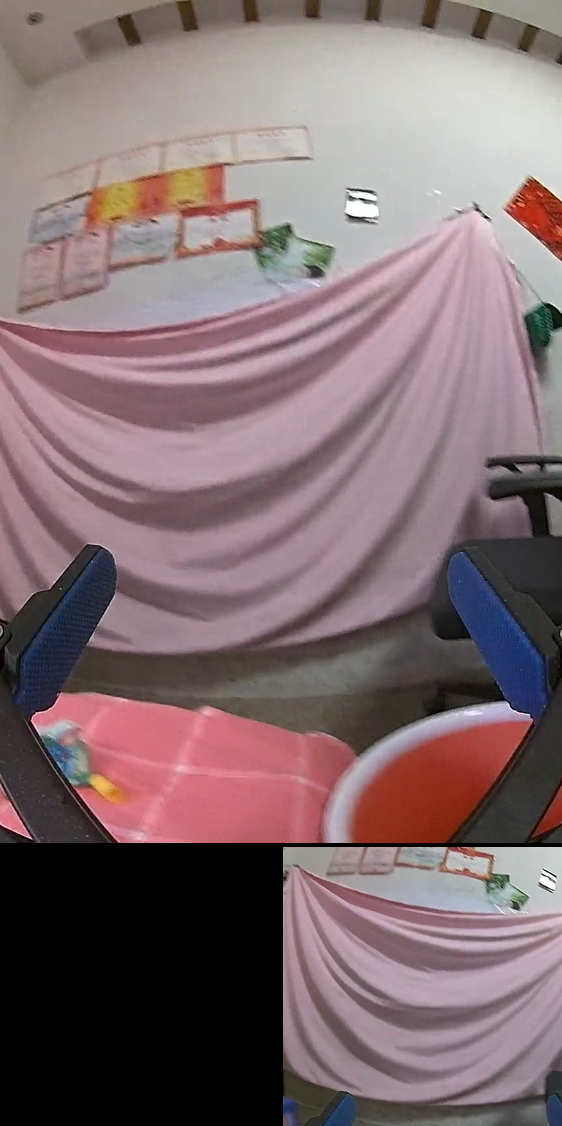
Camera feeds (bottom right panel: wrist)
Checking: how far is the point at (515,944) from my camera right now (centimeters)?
101.9 cm.
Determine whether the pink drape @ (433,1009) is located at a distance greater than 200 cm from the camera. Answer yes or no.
No.
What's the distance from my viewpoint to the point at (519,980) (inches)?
39.3 in.
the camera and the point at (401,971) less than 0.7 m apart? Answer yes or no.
No.
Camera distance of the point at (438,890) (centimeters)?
109.7 cm.
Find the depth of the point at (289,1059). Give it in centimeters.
93.4 cm.
